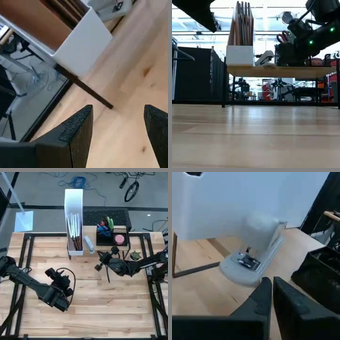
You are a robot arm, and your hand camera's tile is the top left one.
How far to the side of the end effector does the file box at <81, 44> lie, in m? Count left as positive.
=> +0.05
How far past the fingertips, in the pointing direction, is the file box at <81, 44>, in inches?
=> 5
